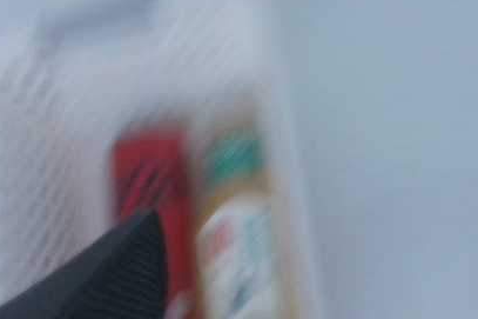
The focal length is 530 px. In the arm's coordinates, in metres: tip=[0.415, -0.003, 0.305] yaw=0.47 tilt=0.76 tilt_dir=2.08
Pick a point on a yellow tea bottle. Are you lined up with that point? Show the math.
Yellow tea bottle: at (236, 241)
Spot straight below the gripper: (344, 294)
Error right in the picture ≈ -0.072 m
Error up in the picture ≈ 0.035 m
Picture right, in the arm's axes = (cos(yaw), sin(yaw)) = (cos(0.47), sin(0.47)) = (0.892, 0.453)
Picture up, in the arm's axes = (-sin(yaw), cos(yaw)) = (-0.453, 0.892)
Move = error right × picture right + error up × picture up = -0.072 × (0.892, 0.453) + 0.035 × (-0.453, 0.892) = (-0.080, -0.001) m
Target = tip + move = (0.415, -0.003) + (-0.080, -0.001) = (0.335, -0.004) m
Distance to move = √((-0.080)² + (-0.001)²) = 0.080 m
Lined up (within 0.02 m)? 0.080 ≥ 0.02, so no
